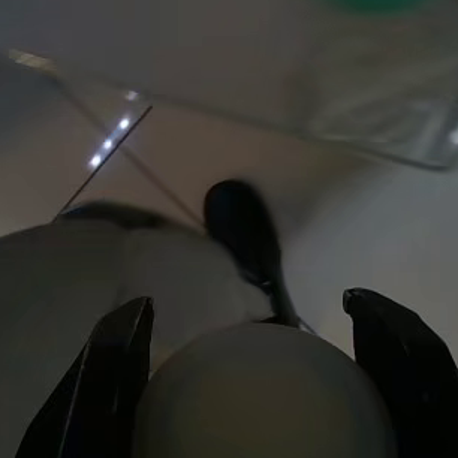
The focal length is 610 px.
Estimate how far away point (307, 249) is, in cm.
60.5
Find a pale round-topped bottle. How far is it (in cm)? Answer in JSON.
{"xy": [265, 445], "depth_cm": 7.6}
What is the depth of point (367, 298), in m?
0.099
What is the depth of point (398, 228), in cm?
58.1
